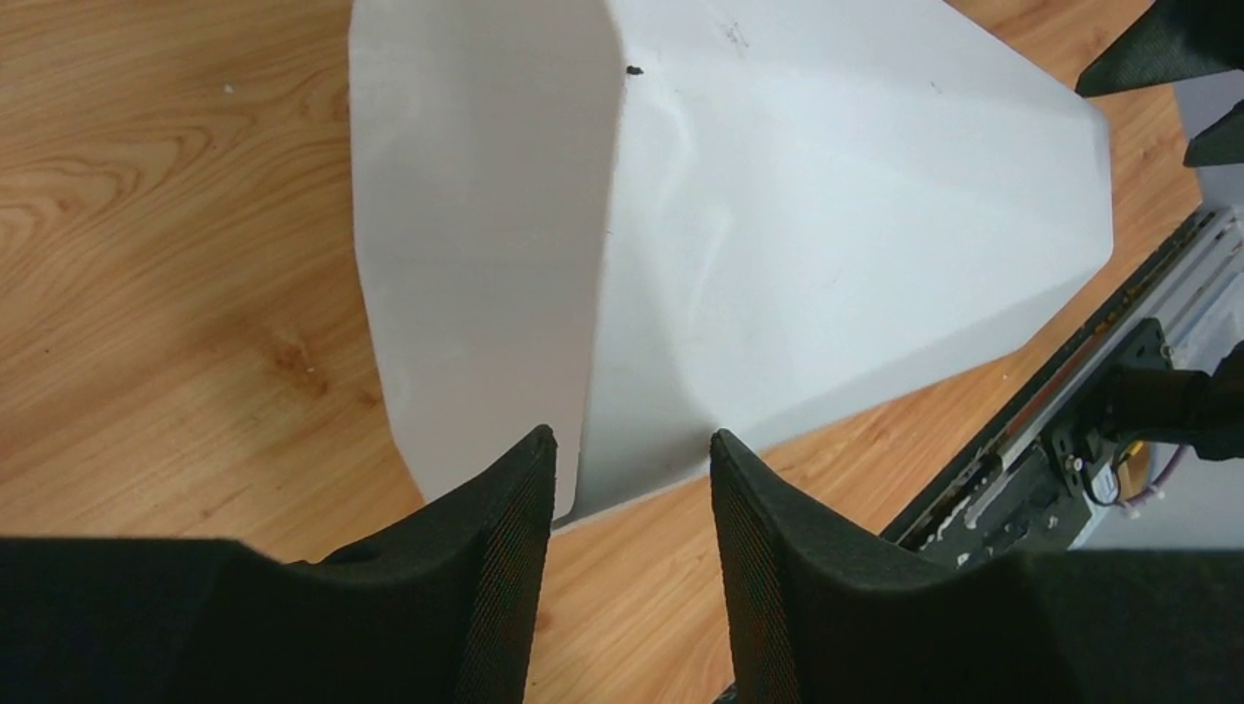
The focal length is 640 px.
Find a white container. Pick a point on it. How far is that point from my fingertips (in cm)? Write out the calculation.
Where the fingertips would meet: at (630, 437), depth ≈ 14.9 cm
White container: at (732, 211), depth ≈ 14.7 cm
Forward = object depth - fingertip depth = 14.7 - 14.9 = -0.2 cm
Right of the fingertips ≈ 2.4 cm
Down from the fingertips ≈ -5.3 cm
Total distance = √(forward² + right² + down²) = √((-0.2)² + 2.4² + (-5.3)²) = 5.8 cm
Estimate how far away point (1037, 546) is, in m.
0.51
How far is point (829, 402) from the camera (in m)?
0.17
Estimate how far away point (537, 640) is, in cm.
32.2
